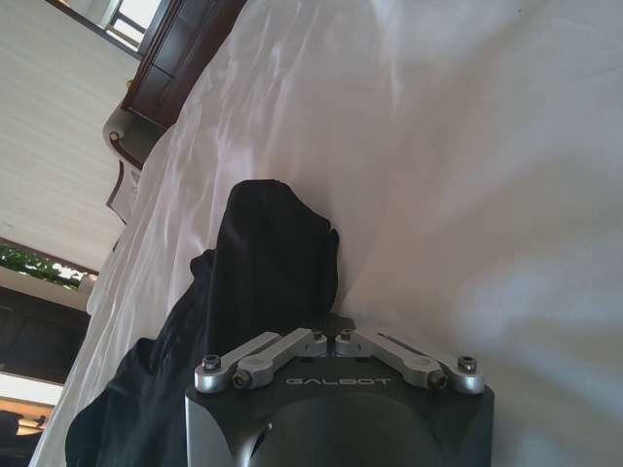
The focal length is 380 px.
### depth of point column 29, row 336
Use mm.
That's 4085 mm.

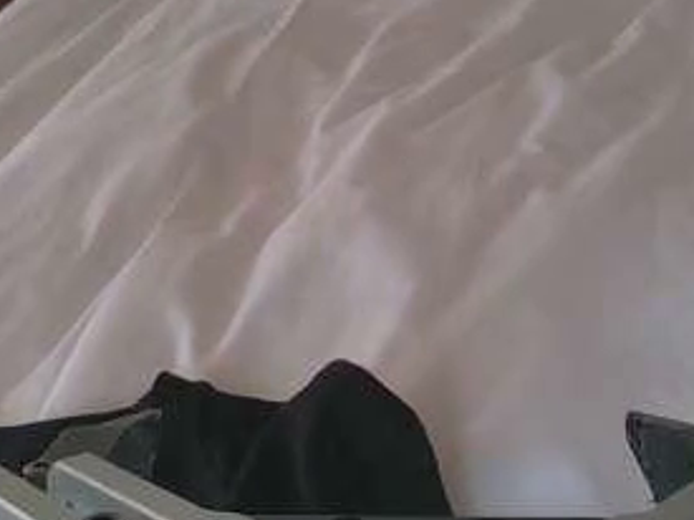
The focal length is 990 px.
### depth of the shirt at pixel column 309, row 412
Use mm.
That's 388 mm.

